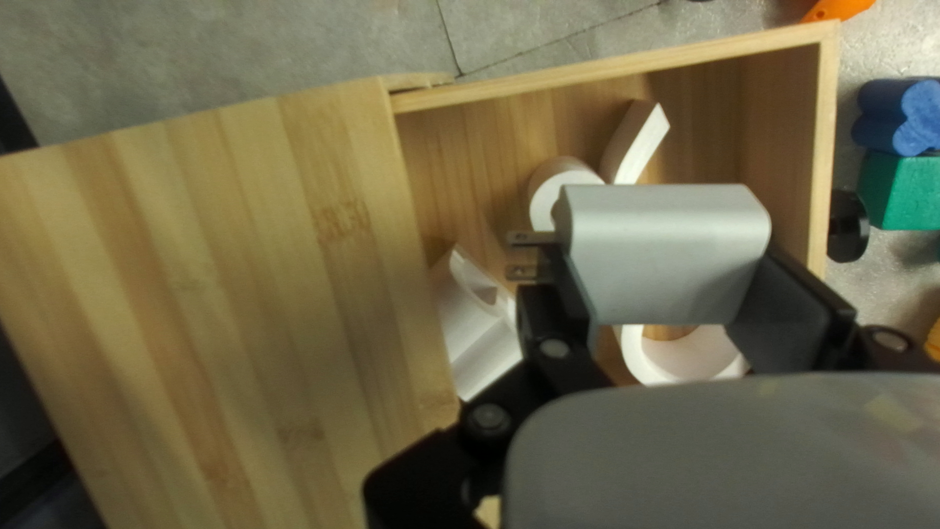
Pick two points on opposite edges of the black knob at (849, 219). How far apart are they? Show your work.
Actual size ≈ 2.9 cm
Opposite edges: (846, 262), (852, 192)
Size in the image = sqrt((852 - 846)^2 + (262 - 192)^2) = 70 px
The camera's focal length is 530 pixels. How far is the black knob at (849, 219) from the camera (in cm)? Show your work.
Depth = focal length * actual size / size in the image = 530 * 2.9 / 70 = 22.0 cm
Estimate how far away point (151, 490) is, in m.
0.254
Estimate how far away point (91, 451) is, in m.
0.249
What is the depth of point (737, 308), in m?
0.150
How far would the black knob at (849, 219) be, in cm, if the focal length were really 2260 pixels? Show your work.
Depth = focal length * actual size / size in the image = 2260 * 2.9 / 70 = 93.6 cm
